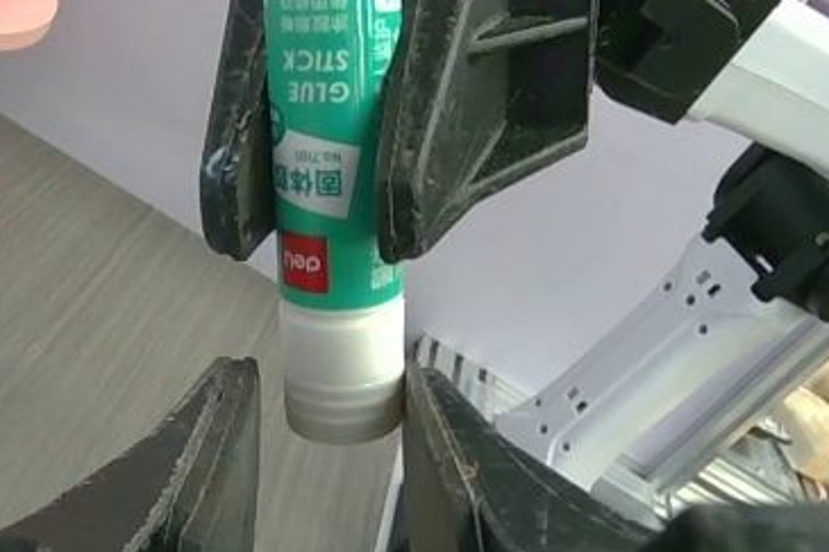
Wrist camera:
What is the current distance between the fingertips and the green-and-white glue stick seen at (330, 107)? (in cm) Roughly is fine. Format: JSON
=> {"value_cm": 5}
